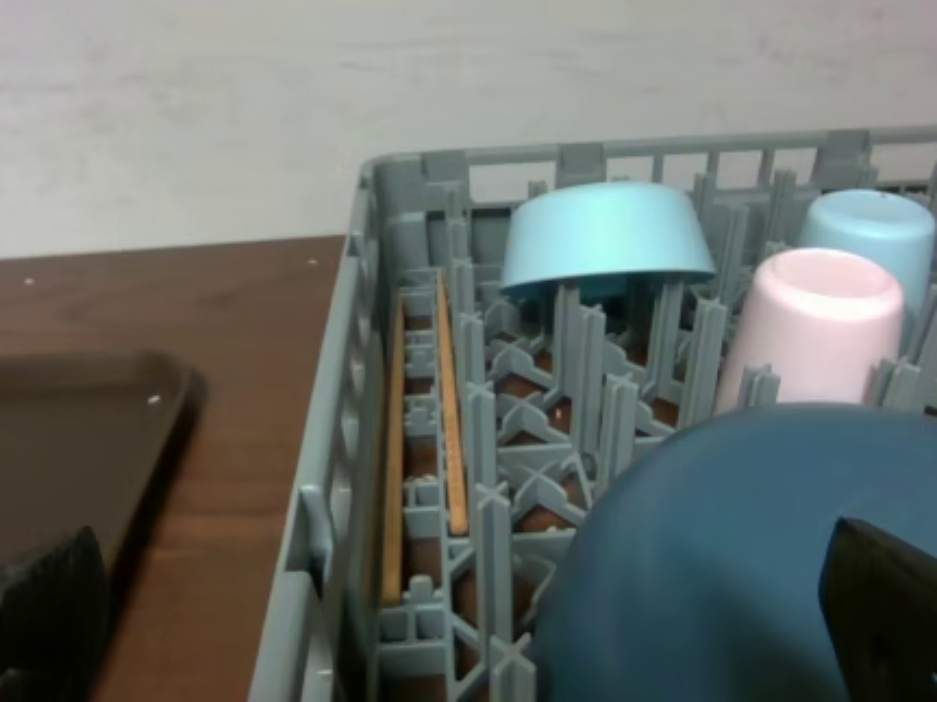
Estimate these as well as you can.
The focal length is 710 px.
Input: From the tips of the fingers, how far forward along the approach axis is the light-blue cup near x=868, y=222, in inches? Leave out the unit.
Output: 9.8
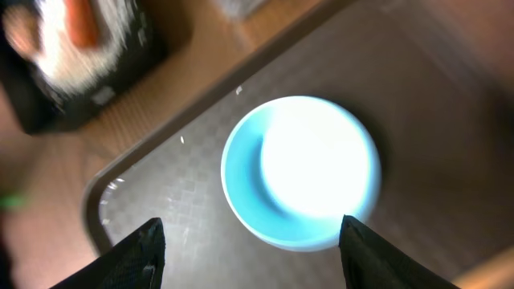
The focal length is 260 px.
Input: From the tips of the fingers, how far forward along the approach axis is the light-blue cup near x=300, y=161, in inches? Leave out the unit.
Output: 5.8
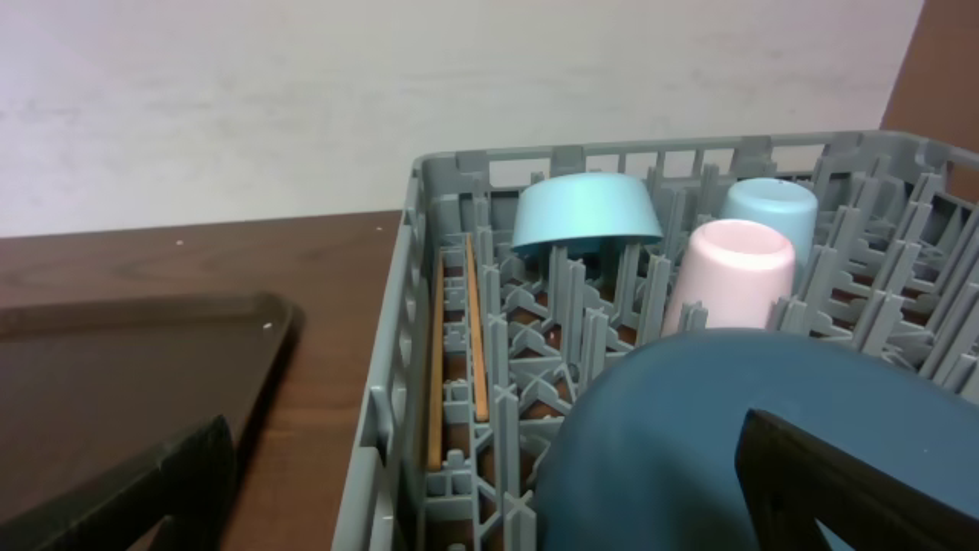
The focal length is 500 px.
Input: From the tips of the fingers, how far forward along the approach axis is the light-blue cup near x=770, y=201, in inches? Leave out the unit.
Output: 9.8
